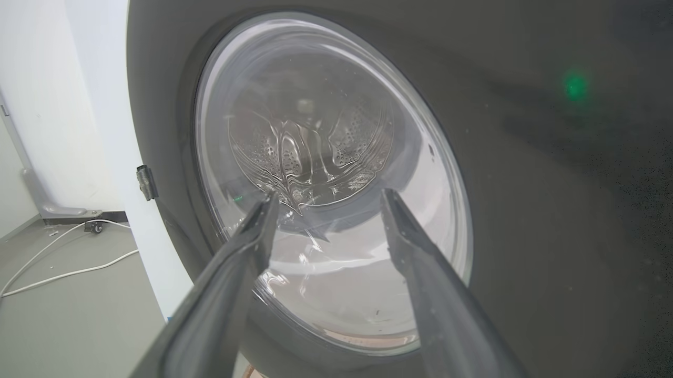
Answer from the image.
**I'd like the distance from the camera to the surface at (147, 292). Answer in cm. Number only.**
72.9

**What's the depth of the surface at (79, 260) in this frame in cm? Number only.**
82.9

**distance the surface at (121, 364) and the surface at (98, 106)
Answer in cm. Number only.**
57.7

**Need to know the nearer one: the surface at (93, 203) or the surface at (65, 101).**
surface at (65, 101)

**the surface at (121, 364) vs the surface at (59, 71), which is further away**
surface at (59, 71)

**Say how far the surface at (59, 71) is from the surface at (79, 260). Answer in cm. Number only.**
61.7

